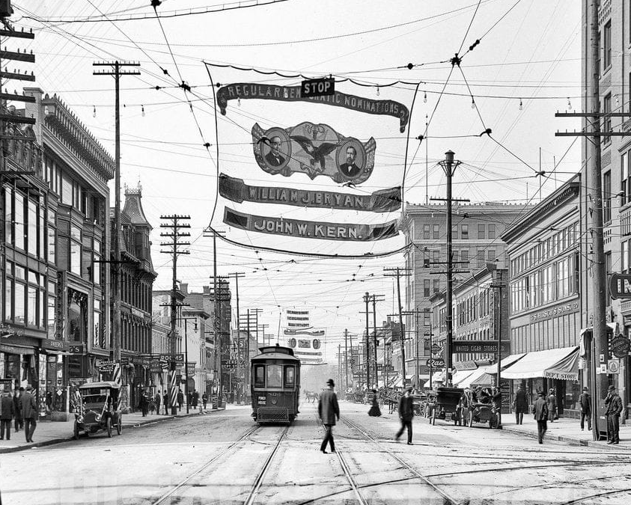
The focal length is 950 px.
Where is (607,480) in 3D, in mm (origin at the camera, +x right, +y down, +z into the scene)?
(5169, 4042, 16778)

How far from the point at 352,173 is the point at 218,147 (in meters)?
1.99

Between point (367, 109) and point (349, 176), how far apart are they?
3.38 ft

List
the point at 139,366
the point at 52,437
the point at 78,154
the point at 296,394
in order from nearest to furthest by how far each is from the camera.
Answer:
the point at 52,437, the point at 296,394, the point at 78,154, the point at 139,366

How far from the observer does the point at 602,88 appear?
43.4m

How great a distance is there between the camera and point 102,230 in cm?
6335

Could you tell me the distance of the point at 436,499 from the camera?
13.9 metres

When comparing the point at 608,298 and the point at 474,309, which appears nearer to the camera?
the point at 608,298

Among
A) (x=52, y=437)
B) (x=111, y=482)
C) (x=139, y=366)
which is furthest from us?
(x=139, y=366)

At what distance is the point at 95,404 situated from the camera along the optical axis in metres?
32.3

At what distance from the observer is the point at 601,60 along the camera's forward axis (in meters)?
43.4

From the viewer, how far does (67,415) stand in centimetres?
4523

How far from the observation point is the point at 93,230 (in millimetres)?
60725

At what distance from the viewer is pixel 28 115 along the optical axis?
48281 mm

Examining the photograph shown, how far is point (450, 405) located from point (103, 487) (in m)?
27.8

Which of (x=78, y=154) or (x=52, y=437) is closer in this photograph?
(x=52, y=437)

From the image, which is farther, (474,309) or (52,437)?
(474,309)

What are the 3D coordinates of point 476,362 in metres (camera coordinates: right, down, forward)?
(12.06, 8.25, 71.19)

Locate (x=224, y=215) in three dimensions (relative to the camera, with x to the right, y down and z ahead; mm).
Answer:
(-1333, -551, 14048)

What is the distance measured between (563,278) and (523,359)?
6421mm

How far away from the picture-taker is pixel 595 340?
27.8 metres

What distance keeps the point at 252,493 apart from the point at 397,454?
28.5ft

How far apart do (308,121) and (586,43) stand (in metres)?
34.3
